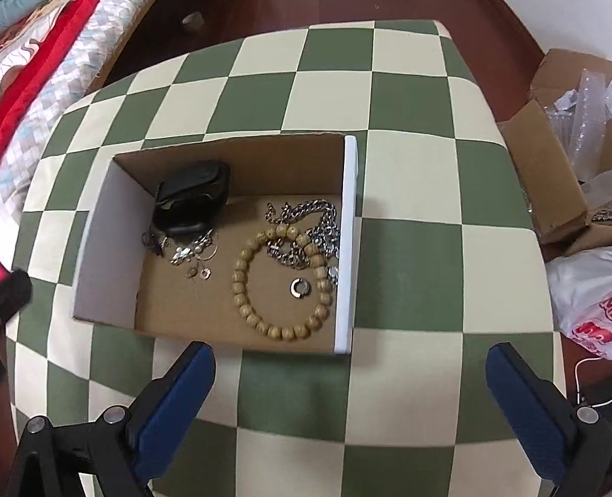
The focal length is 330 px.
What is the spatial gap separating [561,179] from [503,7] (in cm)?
90.7

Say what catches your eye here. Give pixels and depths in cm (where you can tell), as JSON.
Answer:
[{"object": "wooden bead bracelet", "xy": [247, 294]}, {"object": "black pouch", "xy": [192, 195], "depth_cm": 20.2}, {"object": "open cardboard box", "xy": [345, 238], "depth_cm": 15.3}, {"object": "small ring", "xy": [300, 288]}, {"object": "white plastic bag", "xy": [606, 300], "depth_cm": 39.0}]

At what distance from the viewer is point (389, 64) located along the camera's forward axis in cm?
27.3

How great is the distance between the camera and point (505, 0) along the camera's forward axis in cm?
79.5

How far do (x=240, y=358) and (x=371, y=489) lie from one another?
0.410 feet

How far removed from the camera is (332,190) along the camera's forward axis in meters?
0.227

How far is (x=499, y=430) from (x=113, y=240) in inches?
11.61

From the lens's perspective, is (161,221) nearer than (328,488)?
No

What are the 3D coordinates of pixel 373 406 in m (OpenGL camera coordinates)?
(0.040, -0.100, -0.186)

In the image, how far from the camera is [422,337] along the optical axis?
19.4 cm

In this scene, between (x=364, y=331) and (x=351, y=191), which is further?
(x=364, y=331)

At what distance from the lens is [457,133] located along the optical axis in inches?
9.31

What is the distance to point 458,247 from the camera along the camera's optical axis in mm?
208

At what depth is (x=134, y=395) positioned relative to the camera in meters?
0.212

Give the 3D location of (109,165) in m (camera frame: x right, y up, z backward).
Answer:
(-0.141, 0.057, -0.195)

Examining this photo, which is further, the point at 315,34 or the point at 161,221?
the point at 315,34

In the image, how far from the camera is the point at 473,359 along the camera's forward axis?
18.3 cm

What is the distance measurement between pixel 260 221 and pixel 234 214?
0.074 ft
